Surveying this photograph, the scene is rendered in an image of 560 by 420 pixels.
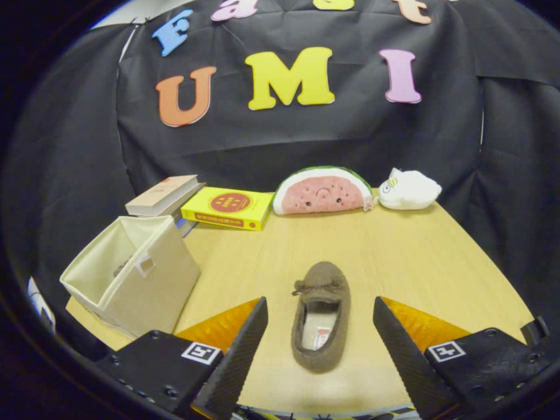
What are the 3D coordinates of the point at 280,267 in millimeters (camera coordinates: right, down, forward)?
(-2, 139, 447)

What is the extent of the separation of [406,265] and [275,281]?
0.904ft

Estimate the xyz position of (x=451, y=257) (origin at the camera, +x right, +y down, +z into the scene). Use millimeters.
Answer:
(381, 131, 366)

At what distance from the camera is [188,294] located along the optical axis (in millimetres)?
376

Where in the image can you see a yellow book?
[228,207]

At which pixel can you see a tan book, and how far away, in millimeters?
(163, 196), 644 millimeters

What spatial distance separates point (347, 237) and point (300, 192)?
0.197 meters

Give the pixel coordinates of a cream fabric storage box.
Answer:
(133, 276)

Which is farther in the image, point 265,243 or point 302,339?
point 265,243

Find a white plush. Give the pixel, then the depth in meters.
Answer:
(408, 190), 0.540 meters

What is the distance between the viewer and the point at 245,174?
949 millimetres

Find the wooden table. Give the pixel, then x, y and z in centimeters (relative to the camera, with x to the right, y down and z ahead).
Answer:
[401,255], at (26.4, 12.1, 41.6)

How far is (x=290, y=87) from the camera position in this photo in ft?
2.430

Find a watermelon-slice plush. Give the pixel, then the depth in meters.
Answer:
(322, 191), 0.602 meters

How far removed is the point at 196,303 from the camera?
0.361 meters

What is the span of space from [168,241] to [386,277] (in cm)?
41.7

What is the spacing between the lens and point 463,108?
581 mm

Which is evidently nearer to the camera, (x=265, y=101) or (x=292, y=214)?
(x=292, y=214)

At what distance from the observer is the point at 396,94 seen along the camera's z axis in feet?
2.154

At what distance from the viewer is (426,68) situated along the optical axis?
1.790 ft

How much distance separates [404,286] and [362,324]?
12.6 cm

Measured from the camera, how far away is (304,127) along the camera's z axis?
0.816 metres

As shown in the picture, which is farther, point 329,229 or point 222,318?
point 329,229
